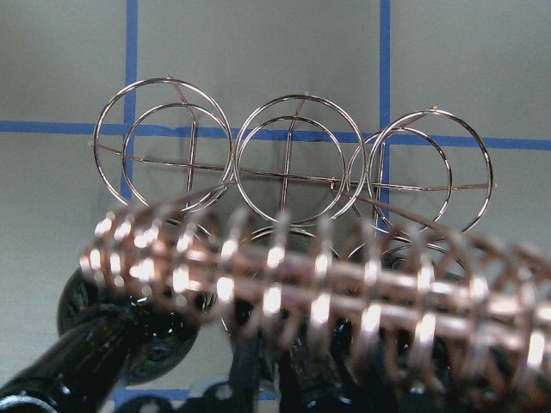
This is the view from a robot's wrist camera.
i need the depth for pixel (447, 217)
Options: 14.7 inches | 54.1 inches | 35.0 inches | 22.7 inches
14.7 inches
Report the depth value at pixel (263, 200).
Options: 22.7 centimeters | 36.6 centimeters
36.6 centimeters
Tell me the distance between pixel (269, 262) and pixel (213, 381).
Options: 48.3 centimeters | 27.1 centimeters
27.1 centimeters
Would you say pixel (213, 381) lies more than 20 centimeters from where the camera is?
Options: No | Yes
Yes
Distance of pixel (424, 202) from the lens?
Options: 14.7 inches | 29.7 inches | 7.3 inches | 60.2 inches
14.7 inches
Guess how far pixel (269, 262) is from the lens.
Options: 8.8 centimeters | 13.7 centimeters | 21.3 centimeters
13.7 centimeters
